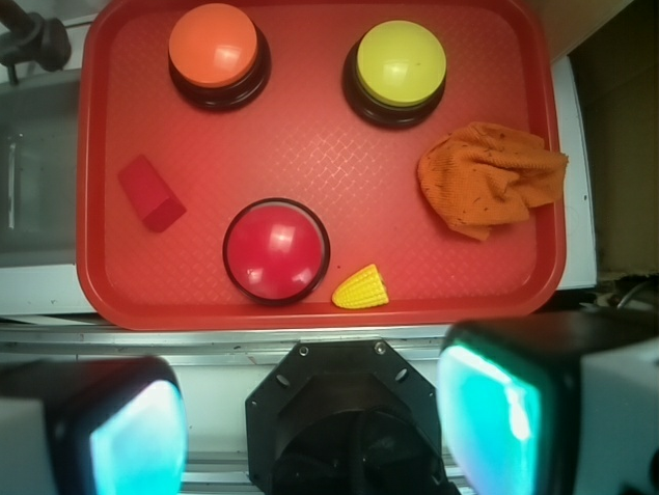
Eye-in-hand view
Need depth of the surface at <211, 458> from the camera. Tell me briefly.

Depth: 276 millimeters.

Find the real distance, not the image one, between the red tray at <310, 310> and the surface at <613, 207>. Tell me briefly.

Estimated: 282 millimeters.

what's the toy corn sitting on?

the red tray

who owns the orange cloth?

can't tell from the photo

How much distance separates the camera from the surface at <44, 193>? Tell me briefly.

It's about 286 millimeters away.

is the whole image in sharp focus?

No, the tray area is fairly clear but the gripper fingers at the bottom are blurry.

